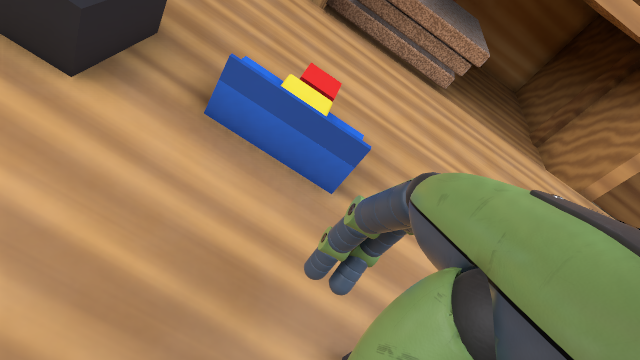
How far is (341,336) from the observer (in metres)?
0.278

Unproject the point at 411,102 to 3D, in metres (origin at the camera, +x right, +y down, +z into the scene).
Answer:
(0.148, -0.125, 0.630)

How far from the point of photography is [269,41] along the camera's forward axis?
508mm

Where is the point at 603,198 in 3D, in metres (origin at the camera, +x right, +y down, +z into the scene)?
(0.751, 0.049, 1.030)

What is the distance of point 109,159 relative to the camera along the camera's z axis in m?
0.272

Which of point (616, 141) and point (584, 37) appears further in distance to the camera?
point (584, 37)

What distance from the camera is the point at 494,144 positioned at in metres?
0.710

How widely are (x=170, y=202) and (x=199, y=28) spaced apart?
25.1 centimetres

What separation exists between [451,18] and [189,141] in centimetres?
71.3

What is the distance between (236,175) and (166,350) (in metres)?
0.149

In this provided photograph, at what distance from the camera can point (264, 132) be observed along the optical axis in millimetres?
350

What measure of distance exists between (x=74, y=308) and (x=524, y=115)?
1.204 metres

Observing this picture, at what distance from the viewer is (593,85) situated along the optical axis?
909mm

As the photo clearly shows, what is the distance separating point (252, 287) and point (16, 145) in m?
0.174

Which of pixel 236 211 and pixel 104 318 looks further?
pixel 236 211

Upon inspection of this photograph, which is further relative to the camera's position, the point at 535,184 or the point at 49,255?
the point at 535,184

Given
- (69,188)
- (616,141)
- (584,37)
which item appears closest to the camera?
(69,188)

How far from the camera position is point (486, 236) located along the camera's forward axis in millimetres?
80

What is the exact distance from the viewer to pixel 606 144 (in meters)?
0.792

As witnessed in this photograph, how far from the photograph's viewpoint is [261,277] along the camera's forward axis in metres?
0.275

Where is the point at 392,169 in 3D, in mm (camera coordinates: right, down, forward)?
(86, -13, 464)

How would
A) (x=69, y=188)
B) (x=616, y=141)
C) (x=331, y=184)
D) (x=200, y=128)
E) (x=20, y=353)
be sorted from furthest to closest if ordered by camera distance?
(x=616, y=141)
(x=331, y=184)
(x=200, y=128)
(x=69, y=188)
(x=20, y=353)

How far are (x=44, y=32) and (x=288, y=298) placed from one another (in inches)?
10.26
